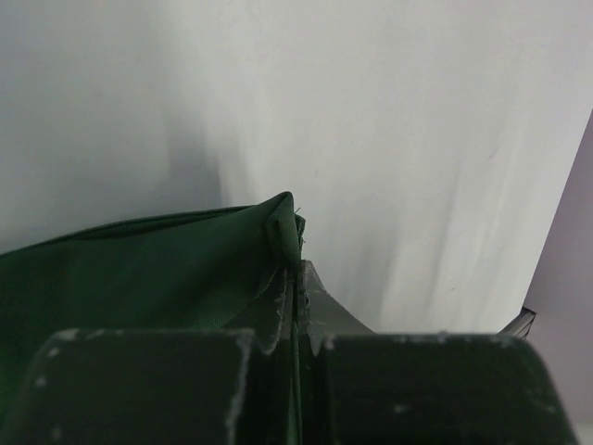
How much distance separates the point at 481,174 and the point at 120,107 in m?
0.290

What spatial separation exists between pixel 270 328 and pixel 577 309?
70.7 cm

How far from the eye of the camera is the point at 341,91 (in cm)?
18.1

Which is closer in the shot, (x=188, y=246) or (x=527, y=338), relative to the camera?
(x=188, y=246)

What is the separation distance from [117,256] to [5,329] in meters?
0.041

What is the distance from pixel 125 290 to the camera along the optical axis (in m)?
0.140

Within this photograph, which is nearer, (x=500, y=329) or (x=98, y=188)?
(x=98, y=188)

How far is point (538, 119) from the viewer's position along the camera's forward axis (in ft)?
1.146

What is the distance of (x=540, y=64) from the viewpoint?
311 mm

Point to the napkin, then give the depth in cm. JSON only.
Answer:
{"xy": [139, 273], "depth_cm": 14.1}

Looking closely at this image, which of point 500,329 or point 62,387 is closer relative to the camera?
point 62,387

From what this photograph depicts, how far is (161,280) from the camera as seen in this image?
145 millimetres

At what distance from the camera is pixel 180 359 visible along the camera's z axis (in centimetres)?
3.3

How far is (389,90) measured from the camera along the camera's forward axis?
0.203 metres

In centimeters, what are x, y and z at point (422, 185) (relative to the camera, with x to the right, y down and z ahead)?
(8.8, -2.8, 25.9)

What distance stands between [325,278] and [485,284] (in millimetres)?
281

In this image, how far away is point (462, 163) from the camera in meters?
0.285

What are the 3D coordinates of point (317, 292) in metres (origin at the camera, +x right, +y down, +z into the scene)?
(0.005, 0.020, 0.108)
